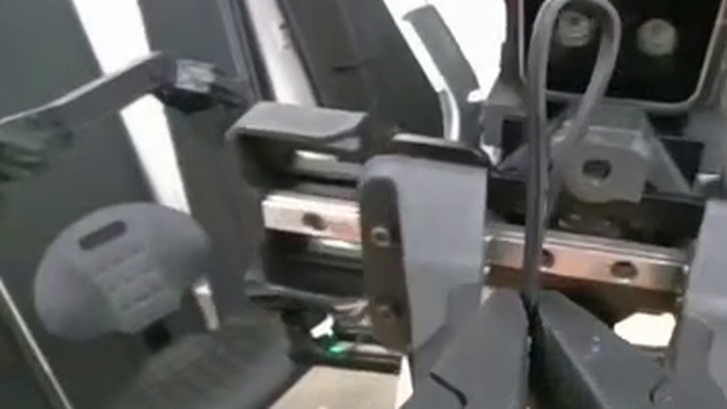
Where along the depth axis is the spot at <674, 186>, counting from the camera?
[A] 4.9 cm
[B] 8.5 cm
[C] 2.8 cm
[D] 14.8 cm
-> [D]
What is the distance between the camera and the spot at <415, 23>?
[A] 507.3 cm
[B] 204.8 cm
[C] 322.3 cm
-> [C]
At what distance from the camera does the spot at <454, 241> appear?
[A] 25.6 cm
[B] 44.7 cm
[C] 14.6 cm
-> [C]
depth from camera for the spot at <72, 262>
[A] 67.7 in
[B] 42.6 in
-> [A]
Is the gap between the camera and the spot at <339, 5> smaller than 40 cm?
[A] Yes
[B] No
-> [B]
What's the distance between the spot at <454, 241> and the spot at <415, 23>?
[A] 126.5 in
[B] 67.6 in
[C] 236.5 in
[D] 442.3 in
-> [A]
